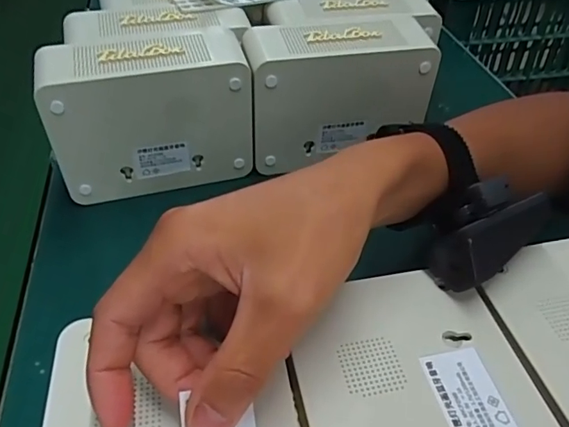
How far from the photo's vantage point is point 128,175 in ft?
1.21

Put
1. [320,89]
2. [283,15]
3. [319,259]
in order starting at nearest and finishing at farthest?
1. [319,259]
2. [320,89]
3. [283,15]

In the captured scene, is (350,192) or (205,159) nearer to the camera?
(350,192)

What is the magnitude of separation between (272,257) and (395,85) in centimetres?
23.2

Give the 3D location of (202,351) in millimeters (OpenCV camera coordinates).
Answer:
(-36, 60, 215)

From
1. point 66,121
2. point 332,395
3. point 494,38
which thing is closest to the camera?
point 332,395

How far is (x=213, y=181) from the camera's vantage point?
0.39 meters

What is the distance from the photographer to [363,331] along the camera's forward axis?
0.24m

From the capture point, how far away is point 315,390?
216 mm

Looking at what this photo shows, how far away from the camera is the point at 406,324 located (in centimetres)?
24.3

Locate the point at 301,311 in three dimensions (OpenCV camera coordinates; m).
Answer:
(0.006, 0.036, 0.183)

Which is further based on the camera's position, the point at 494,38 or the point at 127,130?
the point at 494,38

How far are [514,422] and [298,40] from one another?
0.880 ft

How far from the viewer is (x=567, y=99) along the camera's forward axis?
337mm

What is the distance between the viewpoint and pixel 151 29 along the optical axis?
14.04 inches

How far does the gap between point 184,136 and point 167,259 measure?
0.631ft

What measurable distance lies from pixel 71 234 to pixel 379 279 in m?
0.23

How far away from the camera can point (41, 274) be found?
338 mm

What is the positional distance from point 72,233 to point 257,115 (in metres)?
0.16

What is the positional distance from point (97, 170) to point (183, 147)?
0.209 feet

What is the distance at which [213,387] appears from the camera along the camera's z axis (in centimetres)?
18.0

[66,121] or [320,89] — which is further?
[320,89]

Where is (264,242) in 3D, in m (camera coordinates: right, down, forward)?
(-0.007, 0.011, 0.189)
